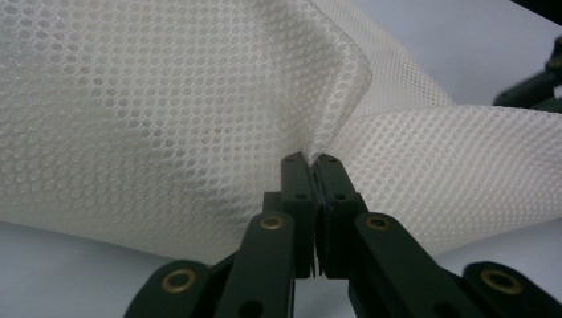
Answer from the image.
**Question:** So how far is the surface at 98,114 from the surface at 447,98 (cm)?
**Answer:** 26.8 cm

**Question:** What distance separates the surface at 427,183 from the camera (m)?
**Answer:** 0.131 m

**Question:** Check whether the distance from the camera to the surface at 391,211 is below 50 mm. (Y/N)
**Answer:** N

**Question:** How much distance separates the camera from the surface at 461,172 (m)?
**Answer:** 0.135 m

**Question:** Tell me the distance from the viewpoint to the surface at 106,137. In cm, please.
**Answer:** 9.8 cm

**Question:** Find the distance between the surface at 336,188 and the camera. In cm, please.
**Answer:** 8.3 cm

